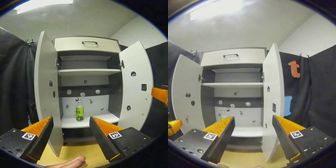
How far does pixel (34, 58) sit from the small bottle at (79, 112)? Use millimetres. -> ~836 millimetres.
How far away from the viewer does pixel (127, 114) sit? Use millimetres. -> ~412 millimetres.
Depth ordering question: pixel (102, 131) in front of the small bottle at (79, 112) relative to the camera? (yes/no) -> Yes.
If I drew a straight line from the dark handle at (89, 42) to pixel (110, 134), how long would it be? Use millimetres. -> ~585 millimetres.
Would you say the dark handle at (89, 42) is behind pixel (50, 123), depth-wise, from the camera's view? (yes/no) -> Yes.
